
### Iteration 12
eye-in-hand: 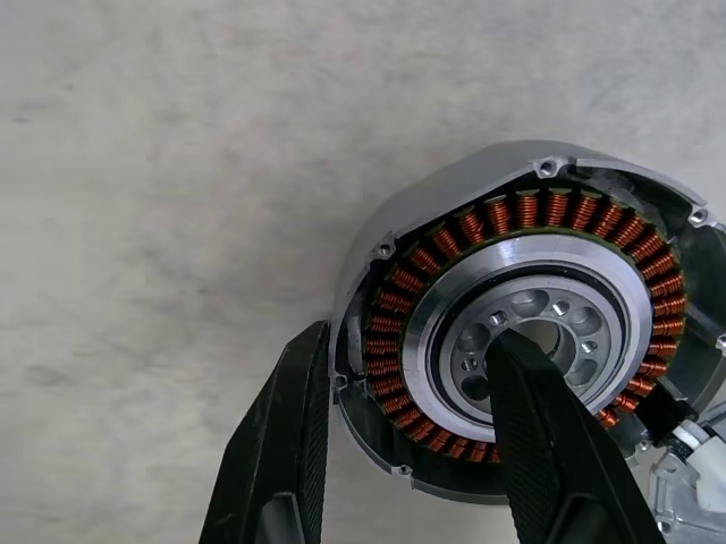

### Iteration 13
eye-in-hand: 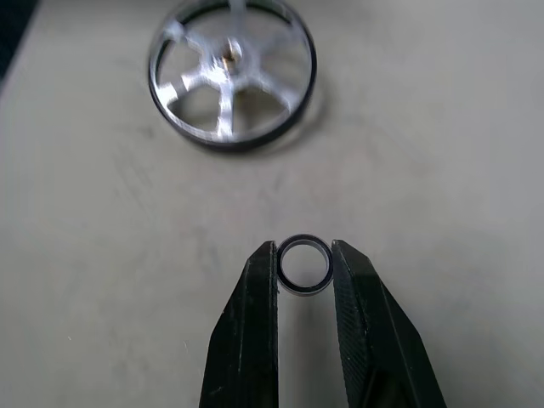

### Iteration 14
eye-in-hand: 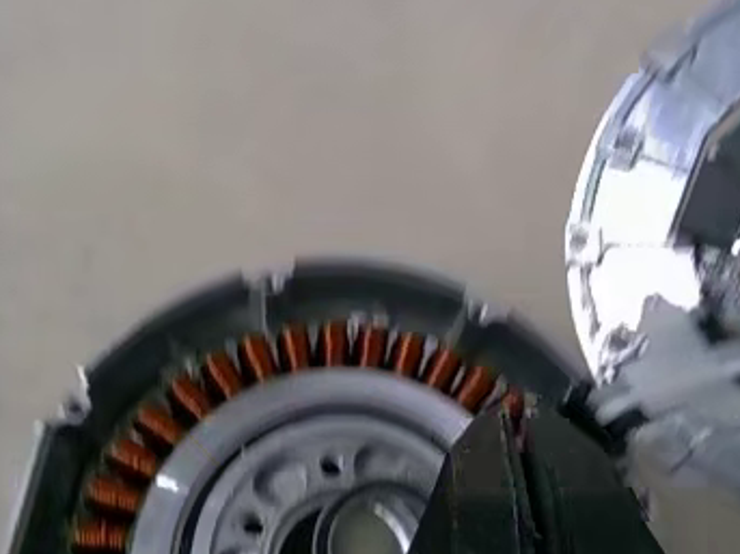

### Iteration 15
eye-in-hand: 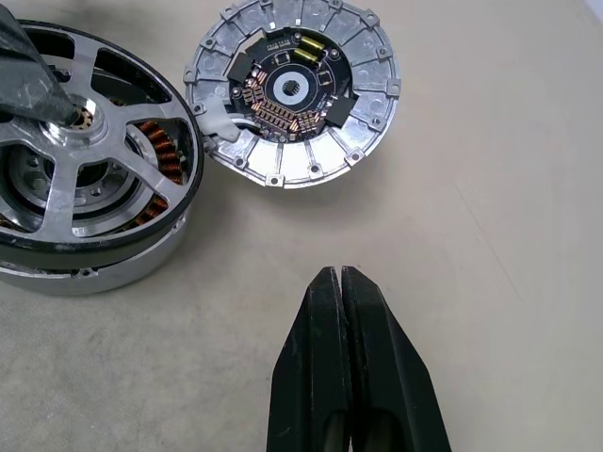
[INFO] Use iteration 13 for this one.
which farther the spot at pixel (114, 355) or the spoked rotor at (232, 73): the spoked rotor at (232, 73)
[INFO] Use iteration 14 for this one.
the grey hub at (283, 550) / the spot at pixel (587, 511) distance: 5.7 centimetres
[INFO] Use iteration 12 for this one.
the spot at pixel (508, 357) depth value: 8.3 centimetres
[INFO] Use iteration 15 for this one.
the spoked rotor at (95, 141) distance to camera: 11.7 centimetres
